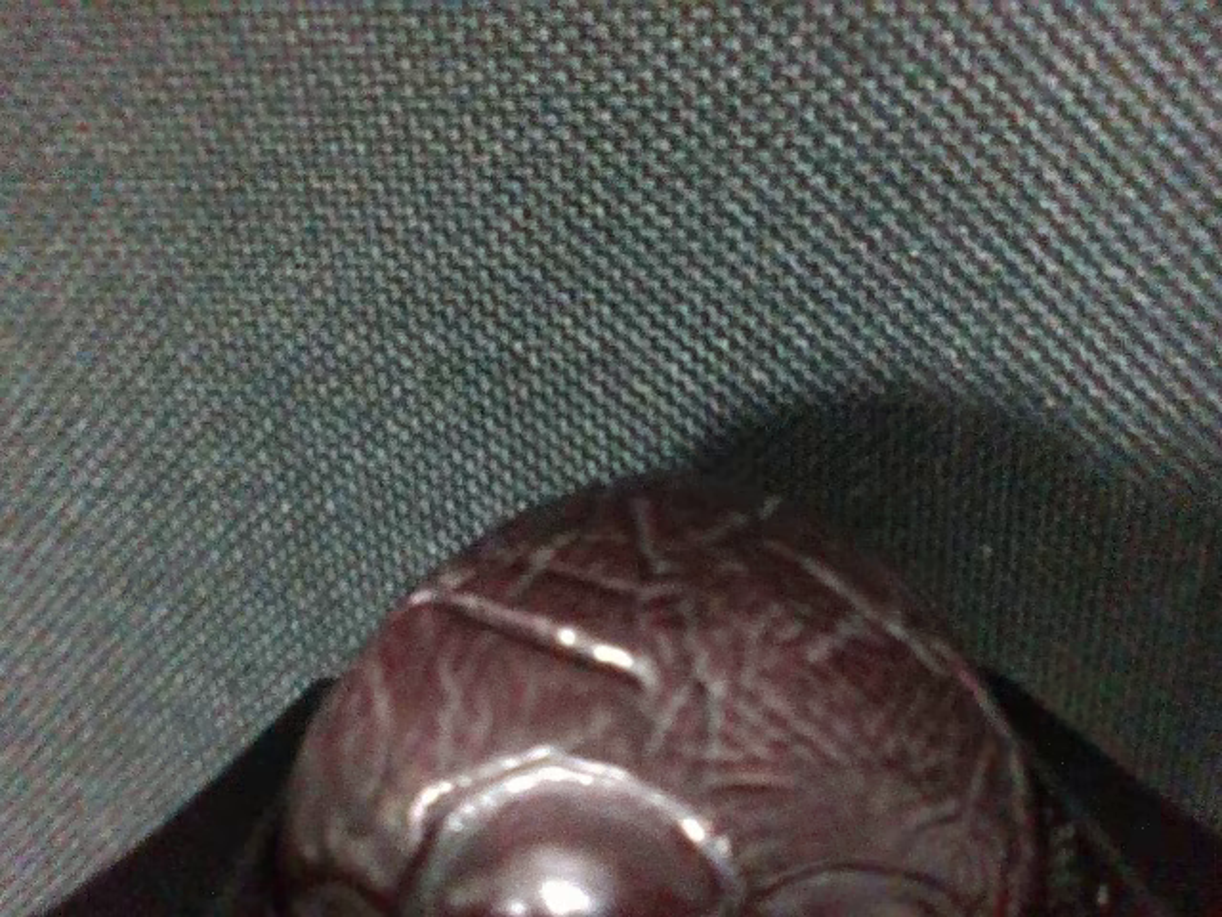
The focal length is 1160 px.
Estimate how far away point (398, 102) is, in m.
0.12
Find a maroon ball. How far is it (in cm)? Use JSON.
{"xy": [655, 702], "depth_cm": 7.7}
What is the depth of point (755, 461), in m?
0.13
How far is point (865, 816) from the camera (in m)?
0.08
